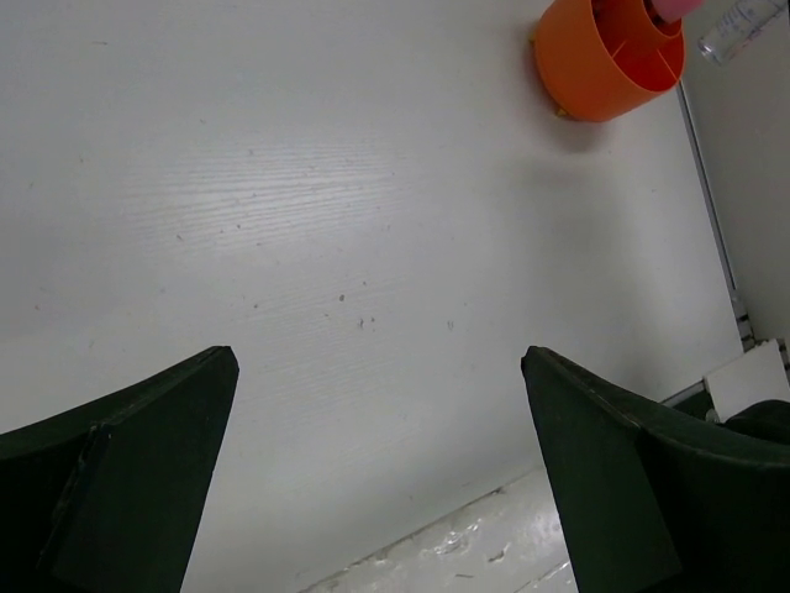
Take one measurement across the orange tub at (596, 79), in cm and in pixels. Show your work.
Real size ≈ 15.8 cm
Opposite edges: (536, 61), (684, 61)
Apparent size = 684 - 536 = 148 px
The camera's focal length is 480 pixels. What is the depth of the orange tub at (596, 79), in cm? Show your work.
Distance from the camera = focal length × real size / apparent size = 480 × 15.8 / 148 = 51.2 cm
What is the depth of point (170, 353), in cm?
33.6
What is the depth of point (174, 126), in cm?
35.5
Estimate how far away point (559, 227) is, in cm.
53.2
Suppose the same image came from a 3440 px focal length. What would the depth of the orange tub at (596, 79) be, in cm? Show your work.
Distance from the camera = focal length × real size / apparent size = 3440 × 15.8 / 148 = 367.2 cm
